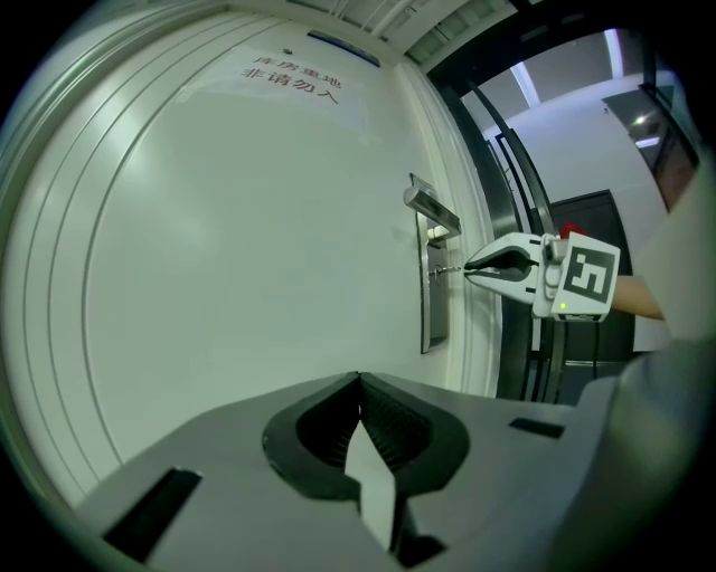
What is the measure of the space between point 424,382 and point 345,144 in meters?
0.412

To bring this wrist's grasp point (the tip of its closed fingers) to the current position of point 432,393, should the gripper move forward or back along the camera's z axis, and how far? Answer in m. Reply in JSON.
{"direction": "back", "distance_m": 0.037}

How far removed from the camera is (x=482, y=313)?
0.304m

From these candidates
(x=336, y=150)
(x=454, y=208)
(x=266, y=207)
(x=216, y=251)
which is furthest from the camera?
(x=454, y=208)

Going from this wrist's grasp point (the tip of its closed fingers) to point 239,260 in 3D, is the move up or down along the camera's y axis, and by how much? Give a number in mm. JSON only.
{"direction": "up", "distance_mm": 78}

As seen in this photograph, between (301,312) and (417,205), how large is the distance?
181mm

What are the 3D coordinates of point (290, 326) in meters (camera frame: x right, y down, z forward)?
(-0.070, 0.041, 0.160)

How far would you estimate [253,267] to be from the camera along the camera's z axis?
14.7cm

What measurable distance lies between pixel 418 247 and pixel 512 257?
0.487 ft

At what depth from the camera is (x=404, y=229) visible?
0.856ft

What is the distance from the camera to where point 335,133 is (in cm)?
21.1

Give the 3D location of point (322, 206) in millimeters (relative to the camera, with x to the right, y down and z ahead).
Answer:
(-45, -98, 191)

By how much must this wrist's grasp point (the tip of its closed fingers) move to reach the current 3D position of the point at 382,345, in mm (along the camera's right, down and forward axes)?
(21, 25, 105)

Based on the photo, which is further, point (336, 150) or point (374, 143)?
point (374, 143)

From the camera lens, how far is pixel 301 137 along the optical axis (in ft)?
0.599

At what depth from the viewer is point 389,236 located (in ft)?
0.794

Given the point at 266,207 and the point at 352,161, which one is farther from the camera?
the point at 352,161

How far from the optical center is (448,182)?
0.329 m

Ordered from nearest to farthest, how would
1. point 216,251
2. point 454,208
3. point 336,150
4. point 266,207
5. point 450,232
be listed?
point 216,251 < point 266,207 < point 336,150 < point 450,232 < point 454,208

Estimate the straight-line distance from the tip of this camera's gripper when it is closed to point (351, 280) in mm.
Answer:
111

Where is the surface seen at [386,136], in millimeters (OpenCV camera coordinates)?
(54, -308, 276)

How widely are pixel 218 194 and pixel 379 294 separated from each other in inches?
8.71

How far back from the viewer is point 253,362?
0.138 m

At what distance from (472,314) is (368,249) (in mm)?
249

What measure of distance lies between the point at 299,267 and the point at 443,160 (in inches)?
17.18

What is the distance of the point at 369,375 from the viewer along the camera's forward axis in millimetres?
101

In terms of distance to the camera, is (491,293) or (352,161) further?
(491,293)
